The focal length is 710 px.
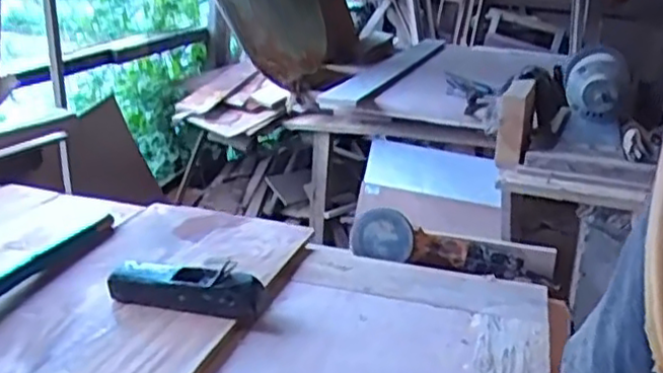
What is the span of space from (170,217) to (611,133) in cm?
91.8

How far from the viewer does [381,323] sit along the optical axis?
93.5 cm

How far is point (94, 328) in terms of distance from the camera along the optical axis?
2.828ft

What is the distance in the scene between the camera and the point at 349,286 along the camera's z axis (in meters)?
1.049

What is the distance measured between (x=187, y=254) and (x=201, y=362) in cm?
30.8

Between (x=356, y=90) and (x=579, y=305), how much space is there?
1269mm

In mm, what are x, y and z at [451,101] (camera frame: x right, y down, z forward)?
(438, -309, 2581)

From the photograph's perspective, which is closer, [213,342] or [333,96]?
[213,342]

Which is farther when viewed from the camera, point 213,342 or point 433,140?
point 433,140

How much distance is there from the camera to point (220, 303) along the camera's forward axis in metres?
0.897

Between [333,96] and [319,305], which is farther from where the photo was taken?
[333,96]

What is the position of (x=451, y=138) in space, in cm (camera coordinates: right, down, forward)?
(47.9, -19.2, 282.1)

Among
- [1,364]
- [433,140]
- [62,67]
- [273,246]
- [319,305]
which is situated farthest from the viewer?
[433,140]

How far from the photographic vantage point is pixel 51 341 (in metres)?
0.822

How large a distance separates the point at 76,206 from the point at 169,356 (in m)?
0.534

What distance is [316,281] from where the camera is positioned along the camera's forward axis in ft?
3.461

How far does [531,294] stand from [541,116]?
803 millimetres

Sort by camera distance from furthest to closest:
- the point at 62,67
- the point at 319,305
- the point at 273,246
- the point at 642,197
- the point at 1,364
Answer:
1. the point at 62,67
2. the point at 642,197
3. the point at 273,246
4. the point at 319,305
5. the point at 1,364

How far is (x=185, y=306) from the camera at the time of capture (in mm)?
904

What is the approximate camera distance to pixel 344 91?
2.548 m

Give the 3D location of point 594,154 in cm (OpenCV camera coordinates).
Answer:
(54.6, -6.6, 146.8)

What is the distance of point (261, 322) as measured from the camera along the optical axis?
91.8 cm

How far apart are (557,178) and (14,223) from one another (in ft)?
3.363
